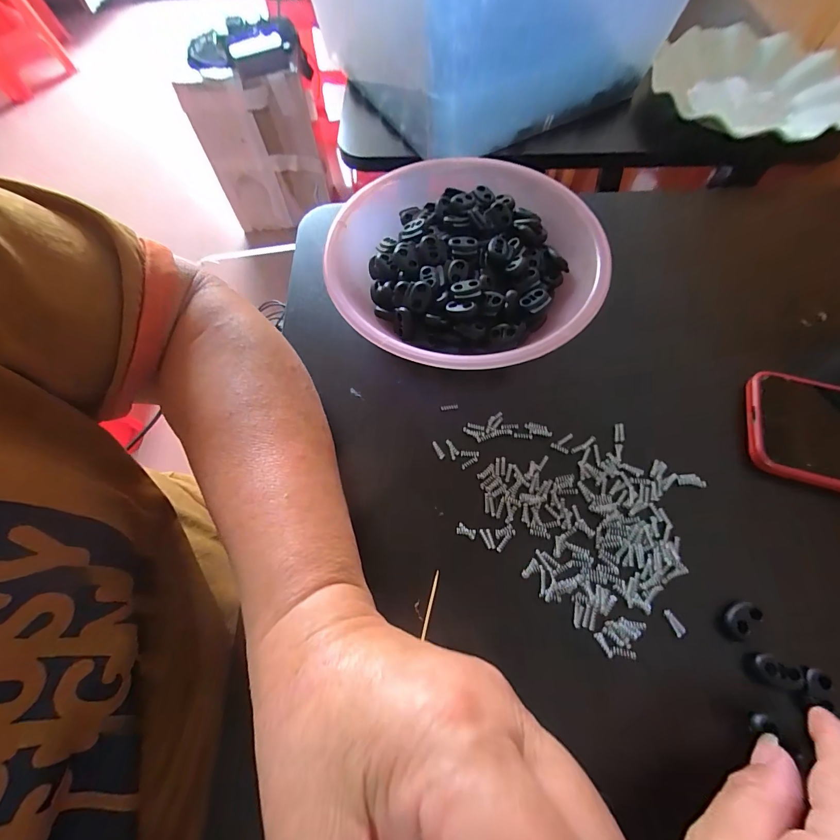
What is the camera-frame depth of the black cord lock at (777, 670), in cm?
18.8
